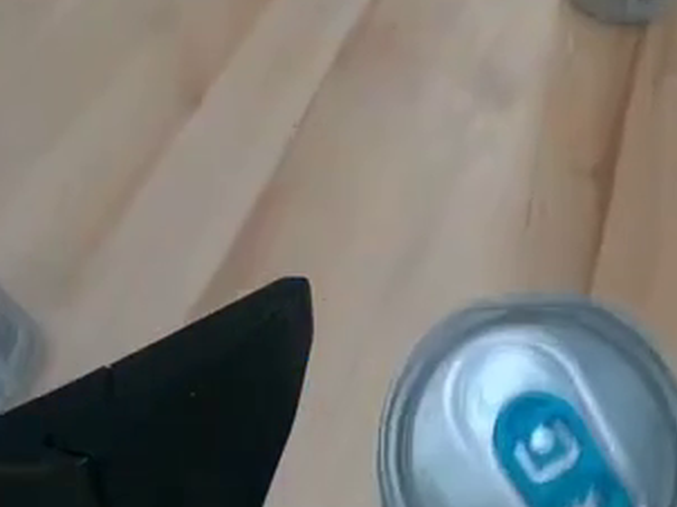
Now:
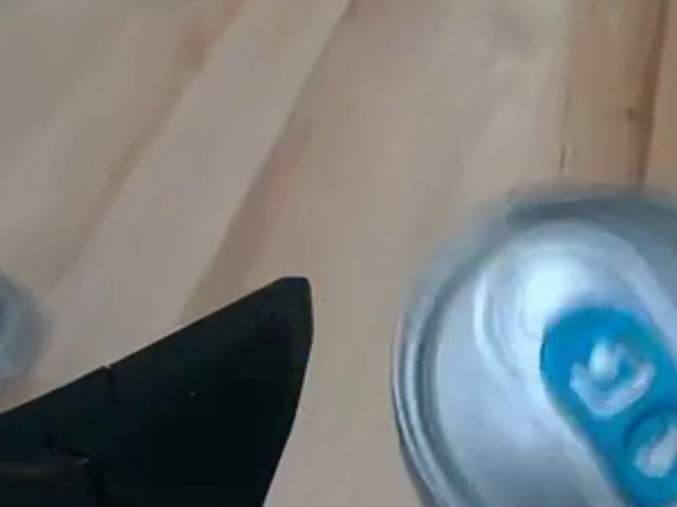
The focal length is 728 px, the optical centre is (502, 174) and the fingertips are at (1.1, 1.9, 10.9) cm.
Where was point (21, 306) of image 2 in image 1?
[27, 329]
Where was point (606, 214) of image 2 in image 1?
[554, 321]
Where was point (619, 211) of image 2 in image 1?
[565, 317]
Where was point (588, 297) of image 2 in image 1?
[534, 388]
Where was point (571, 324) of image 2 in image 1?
[519, 408]
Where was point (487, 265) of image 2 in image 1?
[457, 355]
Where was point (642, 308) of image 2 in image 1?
[576, 399]
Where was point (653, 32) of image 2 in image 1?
[620, 94]
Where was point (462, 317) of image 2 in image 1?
[435, 395]
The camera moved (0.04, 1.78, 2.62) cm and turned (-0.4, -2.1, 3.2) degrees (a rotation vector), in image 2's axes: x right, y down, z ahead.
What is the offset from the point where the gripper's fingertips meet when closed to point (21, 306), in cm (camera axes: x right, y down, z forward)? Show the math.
In image 1: (27, 329)
Lens distortion: small
Corrected for the turn = (27, 329) rotated by (0.4, 2.1, -3.2) degrees = (74, 345)
Parallax in x = 74 - 21 = 53 px
Pixels from centre = 74 - 502 = -428 px
Depth = (focal length × move right - pixels from centre × move ahead) / parallax = (728 × 0.04 - (-428) × 2.62) / 53 = (29.12 - (-1121.36)) / 53 = 1150.48 / 53 = 21.7 cm
Right of the camera ≈ -14.5 cm
Down from the camera ≈ 4.0 cm
Offset = (right, down, depth) - fingertips = (-14.5, 4.0, 21.7) - (1.1, 1.9, 10.9) = (-15.6, 2.1, 10.8) cm
Between the fingers? no
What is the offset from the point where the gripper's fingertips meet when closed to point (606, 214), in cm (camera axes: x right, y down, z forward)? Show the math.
In image 1: (554, 321)
Lens distortion: small
Corrected for the turn = (554, 321) rotated by (0.4, 2.1, -3.2) degrees = (589, 312)
Parallax in y = 312 - 214 = 98 px
Pixels from centre = 312 - 174 = 138 px
Depth = (focal length × move down - pixels from centre × move ahead) / parallax = (728 × 1.78 - 138 × 2.62) / 98 = (1295.84 - 361.56) / 98 = 934.28 / 98 = 9.5 cm
Right of the camera = (x - centre x) × depth / focal length = (606 - 502) × 9.5 / 728 = 1.4 cm
Down from the camera = (y - centre y) × depth / focal length = (214 - 174) × 9.5 / 728 = 0.5 cm
Offset = (right, down, depth) - fingertips = (1.4, 0.5, 9.5) - (1.1, 1.9, 10.9) = (0.3, -1.4, -1.4) cm
Between the fingers? maybe
